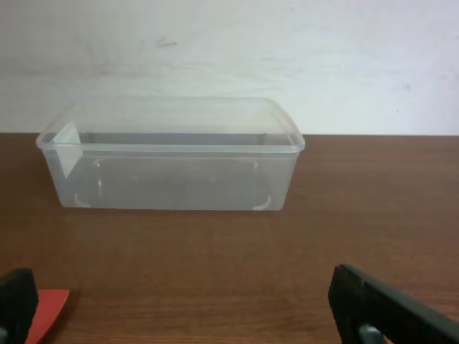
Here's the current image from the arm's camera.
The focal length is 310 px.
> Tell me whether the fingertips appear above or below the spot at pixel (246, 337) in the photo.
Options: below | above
above
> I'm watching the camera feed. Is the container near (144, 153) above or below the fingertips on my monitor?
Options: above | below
above
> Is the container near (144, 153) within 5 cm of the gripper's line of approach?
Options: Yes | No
No
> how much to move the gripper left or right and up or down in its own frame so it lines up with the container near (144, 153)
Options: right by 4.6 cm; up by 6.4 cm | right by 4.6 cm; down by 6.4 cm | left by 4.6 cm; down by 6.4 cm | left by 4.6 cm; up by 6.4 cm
left by 4.6 cm; down by 6.4 cm
